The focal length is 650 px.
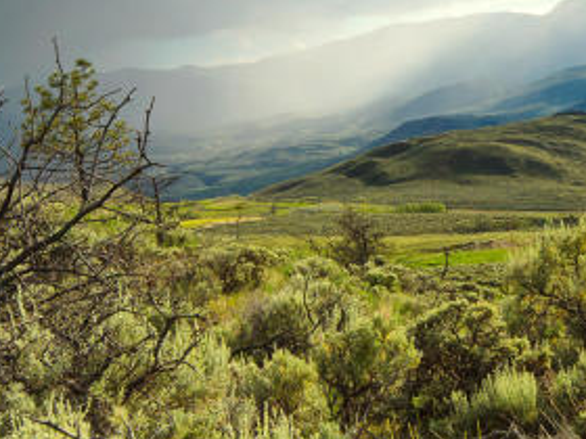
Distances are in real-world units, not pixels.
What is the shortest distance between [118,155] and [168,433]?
7.13 feet

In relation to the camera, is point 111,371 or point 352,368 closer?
point 111,371

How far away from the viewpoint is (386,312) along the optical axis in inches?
498

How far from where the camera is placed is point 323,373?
8803mm

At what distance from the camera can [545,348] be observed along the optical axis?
8.45 meters

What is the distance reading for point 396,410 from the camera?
341 inches

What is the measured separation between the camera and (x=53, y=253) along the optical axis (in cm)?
727

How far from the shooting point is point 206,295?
17777 mm

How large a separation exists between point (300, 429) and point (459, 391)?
98.2 inches

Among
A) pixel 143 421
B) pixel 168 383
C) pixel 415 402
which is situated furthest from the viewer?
pixel 415 402

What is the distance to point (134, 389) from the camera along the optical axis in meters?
6.47

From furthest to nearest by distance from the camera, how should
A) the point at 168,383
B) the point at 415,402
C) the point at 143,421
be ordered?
the point at 415,402 > the point at 168,383 > the point at 143,421

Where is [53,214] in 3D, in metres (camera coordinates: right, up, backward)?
(-2.63, 0.07, -8.98)

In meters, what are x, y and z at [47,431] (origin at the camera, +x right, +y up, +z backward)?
(-1.30, -1.23, -4.38)

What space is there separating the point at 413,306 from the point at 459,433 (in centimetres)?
866

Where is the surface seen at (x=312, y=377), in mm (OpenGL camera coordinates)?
(340, -1910, -8133)

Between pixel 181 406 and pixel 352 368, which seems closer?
pixel 181 406

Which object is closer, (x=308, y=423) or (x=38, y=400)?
(x=38, y=400)

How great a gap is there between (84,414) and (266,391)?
9.30ft

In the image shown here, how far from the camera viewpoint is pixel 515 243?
12.6 m

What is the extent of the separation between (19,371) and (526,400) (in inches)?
188

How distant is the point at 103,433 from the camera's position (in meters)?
5.30

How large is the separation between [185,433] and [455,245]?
205 ft
